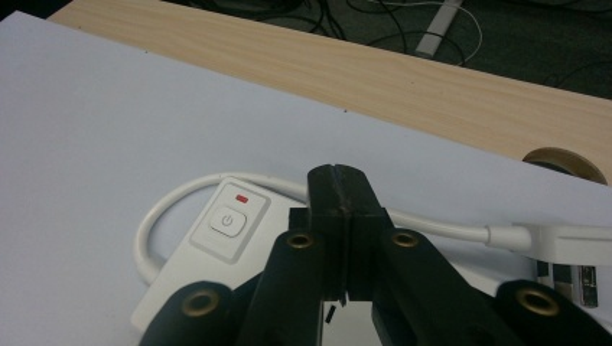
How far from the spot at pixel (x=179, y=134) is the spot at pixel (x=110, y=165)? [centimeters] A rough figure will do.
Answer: 5 cm.
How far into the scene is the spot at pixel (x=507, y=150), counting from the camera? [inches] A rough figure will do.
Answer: 9 in.
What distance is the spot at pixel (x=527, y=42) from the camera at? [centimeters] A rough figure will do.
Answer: 119 cm.
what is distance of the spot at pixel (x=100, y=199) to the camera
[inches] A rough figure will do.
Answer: 8 in.
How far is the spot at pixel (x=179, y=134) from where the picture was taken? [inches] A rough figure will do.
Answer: 9 in.
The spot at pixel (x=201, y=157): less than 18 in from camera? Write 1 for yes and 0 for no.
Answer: 1
